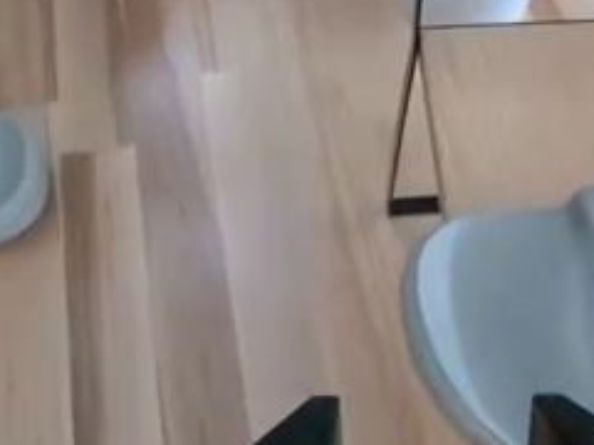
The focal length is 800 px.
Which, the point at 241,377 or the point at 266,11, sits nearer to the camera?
the point at 241,377

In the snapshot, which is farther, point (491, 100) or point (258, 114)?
point (258, 114)

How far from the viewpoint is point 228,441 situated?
0.411m

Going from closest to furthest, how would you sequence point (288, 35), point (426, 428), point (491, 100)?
point (491, 100) → point (426, 428) → point (288, 35)

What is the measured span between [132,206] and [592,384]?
31.9cm

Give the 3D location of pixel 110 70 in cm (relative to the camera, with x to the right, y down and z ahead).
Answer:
(-11.8, -9.6, 53.6)

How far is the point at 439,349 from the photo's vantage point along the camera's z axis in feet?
0.795

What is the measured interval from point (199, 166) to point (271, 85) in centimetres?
7.5

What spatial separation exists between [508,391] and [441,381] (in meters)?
0.020

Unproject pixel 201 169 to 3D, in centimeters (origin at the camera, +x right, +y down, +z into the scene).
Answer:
(-5.6, -3.1, 49.6)

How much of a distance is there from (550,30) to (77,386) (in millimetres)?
293

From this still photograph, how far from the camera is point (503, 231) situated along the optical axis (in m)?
0.262

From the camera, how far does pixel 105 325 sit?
44.6 centimetres

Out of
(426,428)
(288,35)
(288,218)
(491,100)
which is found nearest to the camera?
(491,100)

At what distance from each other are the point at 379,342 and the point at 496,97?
0.537 feet

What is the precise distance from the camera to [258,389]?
1.393 ft

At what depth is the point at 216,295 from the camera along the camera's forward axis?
0.453m

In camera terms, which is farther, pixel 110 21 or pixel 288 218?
pixel 110 21

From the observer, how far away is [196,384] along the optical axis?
427mm

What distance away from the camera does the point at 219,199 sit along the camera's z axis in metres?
0.484

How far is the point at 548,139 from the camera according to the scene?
0.314 m

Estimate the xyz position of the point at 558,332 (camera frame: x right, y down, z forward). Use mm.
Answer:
(81, 34, 241)

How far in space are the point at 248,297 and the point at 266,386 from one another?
2.10 inches
